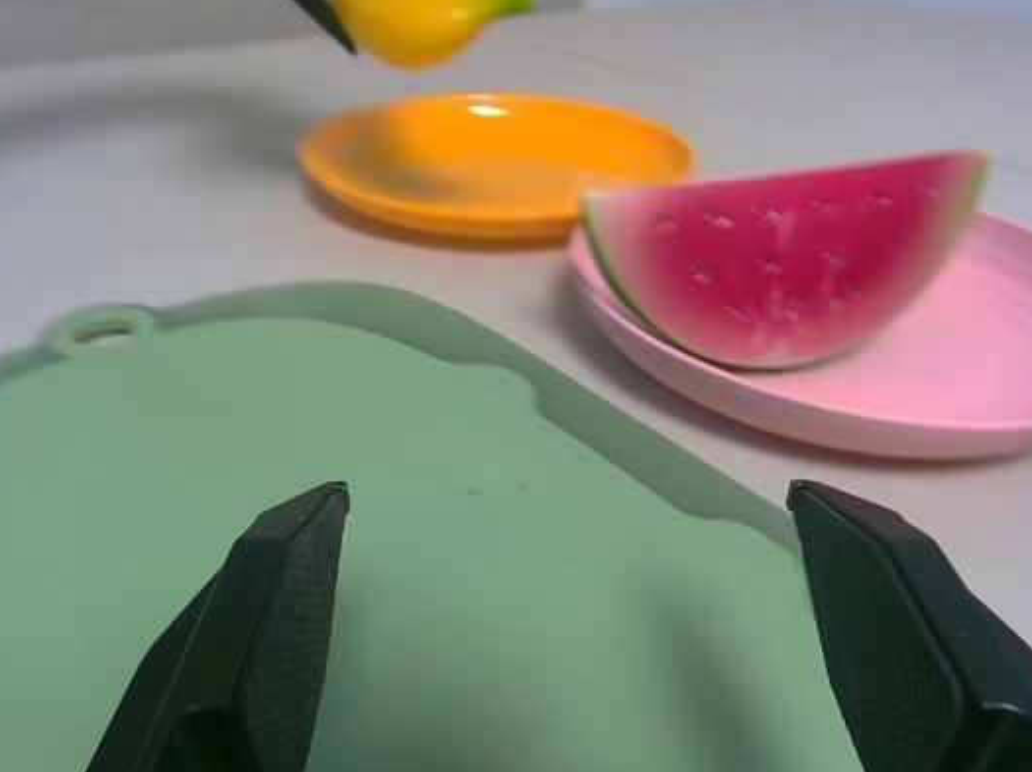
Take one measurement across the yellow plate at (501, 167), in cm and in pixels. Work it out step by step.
Real size ≈ 19.2 cm
Opposite edges: (305, 167), (690, 167)
Size in the image = 690 − 305 = 385 px
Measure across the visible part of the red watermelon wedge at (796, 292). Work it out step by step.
Real size ≈ 5.9 cm
Opposite edges: (783, 176), (804, 363)
Size in the image = √((804 − 783)² + (363 − 176)²) = 188 px
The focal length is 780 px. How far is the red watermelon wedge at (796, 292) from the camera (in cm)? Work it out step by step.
Distance from the camera = focal length × real size ÷ size in the image = 780 × 5.9 ÷ 188 = 24.5 cm
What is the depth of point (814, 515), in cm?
12.0
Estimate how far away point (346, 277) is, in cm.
32.6
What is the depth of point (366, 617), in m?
0.174
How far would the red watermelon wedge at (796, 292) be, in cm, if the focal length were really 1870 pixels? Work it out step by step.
Distance from the camera = focal length × real size ÷ size in the image = 1870 × 5.9 ÷ 188 = 58.7 cm
